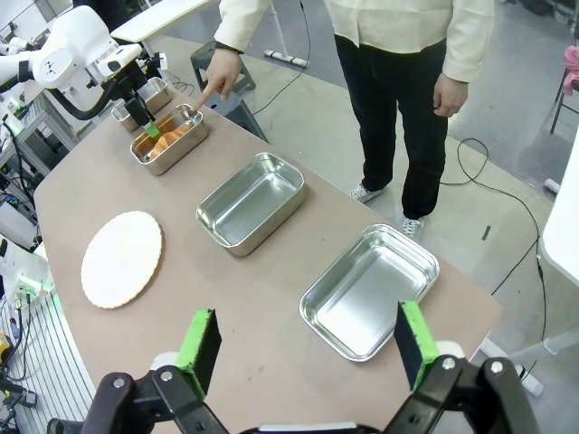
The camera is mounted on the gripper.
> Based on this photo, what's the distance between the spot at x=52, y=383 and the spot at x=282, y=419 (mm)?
about 711mm
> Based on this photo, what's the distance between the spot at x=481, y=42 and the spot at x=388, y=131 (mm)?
about 668mm
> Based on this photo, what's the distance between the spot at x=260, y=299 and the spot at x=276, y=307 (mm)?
about 32mm
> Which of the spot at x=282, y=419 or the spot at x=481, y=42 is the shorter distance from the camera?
the spot at x=282, y=419
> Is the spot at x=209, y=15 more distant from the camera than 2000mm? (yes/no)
yes
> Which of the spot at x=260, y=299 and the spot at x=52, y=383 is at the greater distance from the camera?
the spot at x=52, y=383
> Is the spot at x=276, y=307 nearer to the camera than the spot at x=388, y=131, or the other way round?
the spot at x=276, y=307
